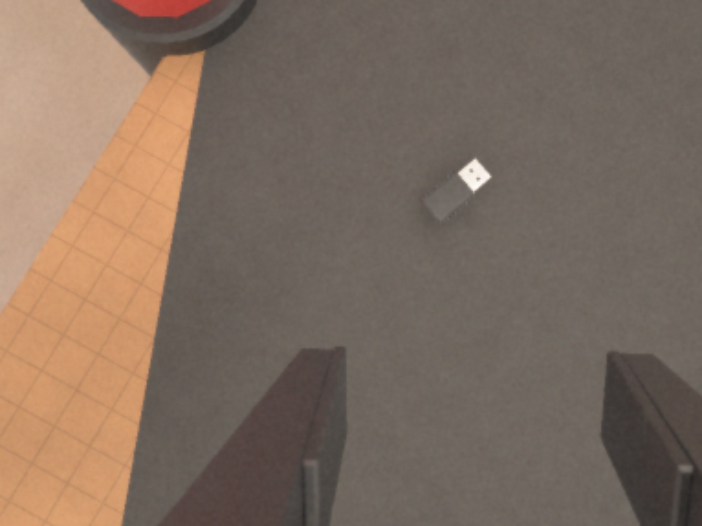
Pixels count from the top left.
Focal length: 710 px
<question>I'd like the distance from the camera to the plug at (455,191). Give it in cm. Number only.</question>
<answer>33.8</answer>
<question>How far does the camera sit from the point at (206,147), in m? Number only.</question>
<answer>0.352</answer>
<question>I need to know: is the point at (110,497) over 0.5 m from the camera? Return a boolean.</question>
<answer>false</answer>
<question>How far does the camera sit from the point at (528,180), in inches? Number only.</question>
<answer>13.7</answer>
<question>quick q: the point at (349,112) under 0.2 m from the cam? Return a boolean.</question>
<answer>false</answer>
